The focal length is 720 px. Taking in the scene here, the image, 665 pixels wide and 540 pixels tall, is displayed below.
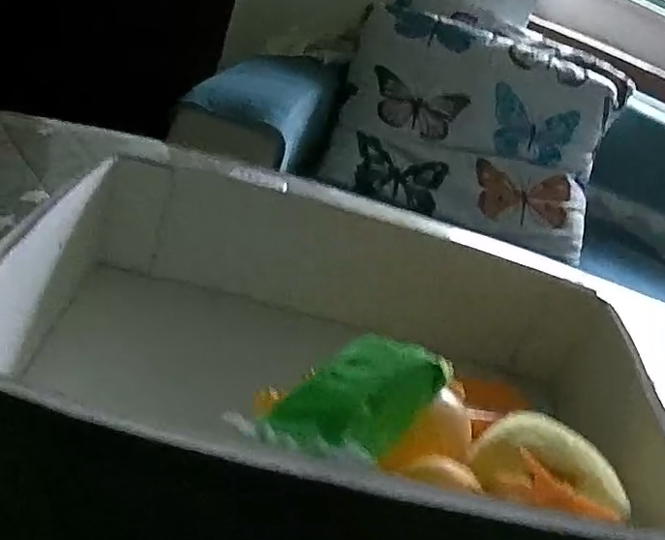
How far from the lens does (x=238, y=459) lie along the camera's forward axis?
0.203 meters

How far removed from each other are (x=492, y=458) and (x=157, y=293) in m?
0.212

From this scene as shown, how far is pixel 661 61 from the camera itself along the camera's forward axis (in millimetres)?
2365

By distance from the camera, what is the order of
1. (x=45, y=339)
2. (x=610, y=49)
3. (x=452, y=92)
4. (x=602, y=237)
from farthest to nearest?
(x=610, y=49), (x=602, y=237), (x=452, y=92), (x=45, y=339)

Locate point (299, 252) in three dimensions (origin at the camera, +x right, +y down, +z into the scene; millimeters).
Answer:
(-18, -10, 393)

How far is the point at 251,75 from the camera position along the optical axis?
56.52 inches

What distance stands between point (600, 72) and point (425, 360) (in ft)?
5.507

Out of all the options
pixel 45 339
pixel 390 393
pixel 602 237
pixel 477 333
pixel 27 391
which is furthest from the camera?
pixel 602 237

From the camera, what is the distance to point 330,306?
0.404 m

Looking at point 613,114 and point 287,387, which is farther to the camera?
point 613,114

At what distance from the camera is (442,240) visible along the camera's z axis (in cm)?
38.4

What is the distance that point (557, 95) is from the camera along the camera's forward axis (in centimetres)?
161.8

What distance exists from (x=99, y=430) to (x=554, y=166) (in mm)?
1568

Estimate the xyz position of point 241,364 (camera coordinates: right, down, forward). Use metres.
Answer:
(-0.045, 0.046, 0.355)

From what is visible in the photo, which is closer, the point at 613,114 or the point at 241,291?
the point at 241,291

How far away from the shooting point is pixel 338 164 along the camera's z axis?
1617 mm

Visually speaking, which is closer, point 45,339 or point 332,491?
point 332,491

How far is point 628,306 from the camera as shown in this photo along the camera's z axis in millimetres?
587

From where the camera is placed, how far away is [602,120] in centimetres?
163.8

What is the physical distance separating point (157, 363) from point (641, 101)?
206.2cm

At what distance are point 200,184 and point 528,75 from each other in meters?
1.402

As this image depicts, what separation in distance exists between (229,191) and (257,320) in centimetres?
7.2

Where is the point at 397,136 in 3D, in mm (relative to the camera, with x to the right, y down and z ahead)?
(140, -307, 1628)
